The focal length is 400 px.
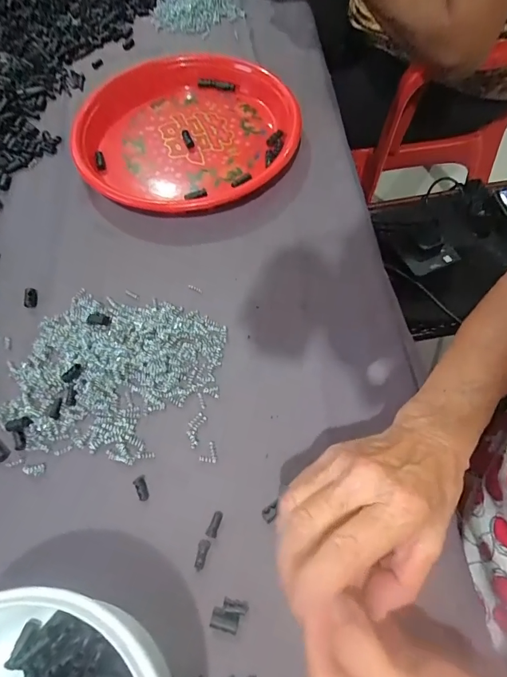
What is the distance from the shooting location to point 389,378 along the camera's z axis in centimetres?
34.2

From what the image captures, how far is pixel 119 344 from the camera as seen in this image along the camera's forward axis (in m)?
0.355

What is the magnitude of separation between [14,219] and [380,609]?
472 mm

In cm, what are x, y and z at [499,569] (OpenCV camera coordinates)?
(17.3, 16.2, 28.3)

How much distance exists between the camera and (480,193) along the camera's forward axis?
2.025ft

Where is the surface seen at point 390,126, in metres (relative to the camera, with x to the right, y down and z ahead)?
(0.212, -0.328, 0.623)

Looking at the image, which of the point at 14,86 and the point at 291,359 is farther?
the point at 14,86

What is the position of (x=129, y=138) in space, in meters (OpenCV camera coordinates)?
(-0.147, -0.235, 0.476)

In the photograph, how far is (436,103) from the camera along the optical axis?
614 millimetres

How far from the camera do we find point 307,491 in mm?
236

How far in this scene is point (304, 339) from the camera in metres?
0.360

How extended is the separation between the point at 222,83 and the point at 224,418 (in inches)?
16.77

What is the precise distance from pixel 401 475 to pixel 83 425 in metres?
0.245

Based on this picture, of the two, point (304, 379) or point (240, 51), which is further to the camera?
point (240, 51)

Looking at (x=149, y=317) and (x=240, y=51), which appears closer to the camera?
(x=149, y=317)

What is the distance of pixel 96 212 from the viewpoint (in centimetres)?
43.0

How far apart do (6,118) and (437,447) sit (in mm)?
574

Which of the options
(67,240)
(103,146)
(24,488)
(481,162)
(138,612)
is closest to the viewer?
(138,612)

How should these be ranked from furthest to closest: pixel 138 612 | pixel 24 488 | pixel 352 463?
1. pixel 24 488
2. pixel 138 612
3. pixel 352 463

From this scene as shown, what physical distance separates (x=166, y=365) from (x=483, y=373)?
244 mm

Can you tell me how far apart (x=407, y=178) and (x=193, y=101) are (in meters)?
0.712

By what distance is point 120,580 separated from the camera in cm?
27.9

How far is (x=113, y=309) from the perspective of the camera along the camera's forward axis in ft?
1.232
